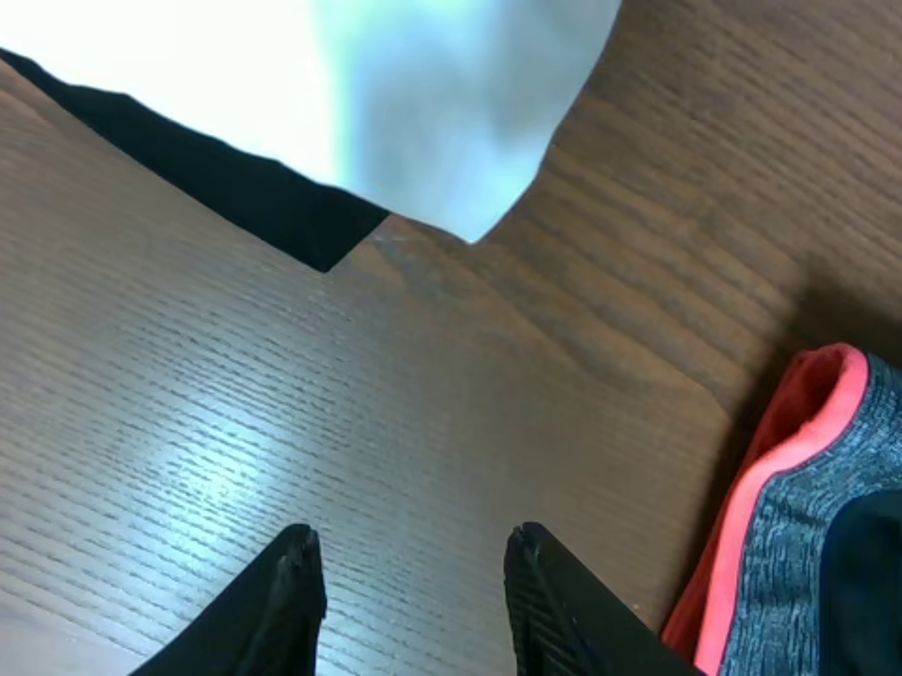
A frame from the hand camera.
[request] Please estimate the fingertips' distance from the black fabric located at (312, 222).
[reply] Around 14.9 cm
